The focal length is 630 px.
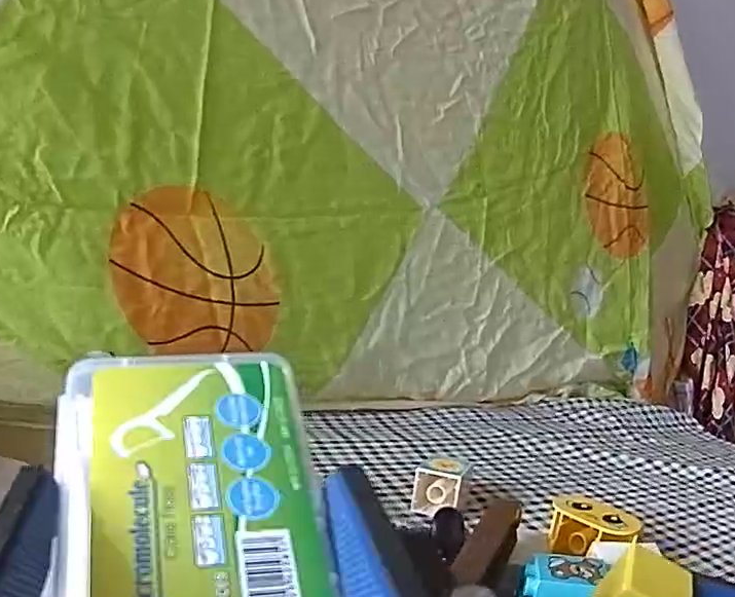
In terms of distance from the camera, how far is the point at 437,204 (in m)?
0.641

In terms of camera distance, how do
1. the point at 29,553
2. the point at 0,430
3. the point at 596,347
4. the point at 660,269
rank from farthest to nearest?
the point at 660,269
the point at 596,347
the point at 0,430
the point at 29,553

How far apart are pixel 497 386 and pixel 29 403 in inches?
19.41

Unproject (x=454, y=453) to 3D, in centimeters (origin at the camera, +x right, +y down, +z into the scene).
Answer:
(8.1, 13.4, 54.4)

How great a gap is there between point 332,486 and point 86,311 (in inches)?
17.00

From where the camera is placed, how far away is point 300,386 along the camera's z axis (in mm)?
588

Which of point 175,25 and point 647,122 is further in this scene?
point 647,122

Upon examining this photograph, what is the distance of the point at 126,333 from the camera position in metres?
0.500

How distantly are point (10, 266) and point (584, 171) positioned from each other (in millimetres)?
652

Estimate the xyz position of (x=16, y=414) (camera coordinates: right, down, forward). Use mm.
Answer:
(-227, 77, 360)

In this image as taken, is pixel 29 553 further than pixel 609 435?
No

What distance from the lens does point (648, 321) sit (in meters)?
0.800

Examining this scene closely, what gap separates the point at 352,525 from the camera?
10.3 centimetres

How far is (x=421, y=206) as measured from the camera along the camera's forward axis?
632mm

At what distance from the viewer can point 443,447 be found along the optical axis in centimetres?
55.7

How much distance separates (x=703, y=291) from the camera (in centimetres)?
90.3

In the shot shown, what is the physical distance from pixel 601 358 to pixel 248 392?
28.71 inches

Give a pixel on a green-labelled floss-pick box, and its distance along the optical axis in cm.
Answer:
[198,534], 10.4 cm
